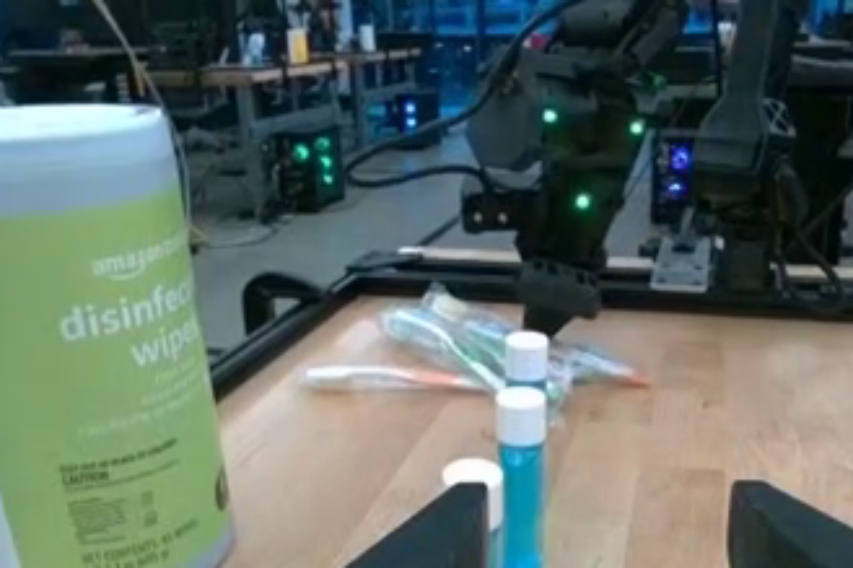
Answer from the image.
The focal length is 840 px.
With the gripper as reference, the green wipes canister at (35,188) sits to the left.
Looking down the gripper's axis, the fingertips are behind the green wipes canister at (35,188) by 22 cm.
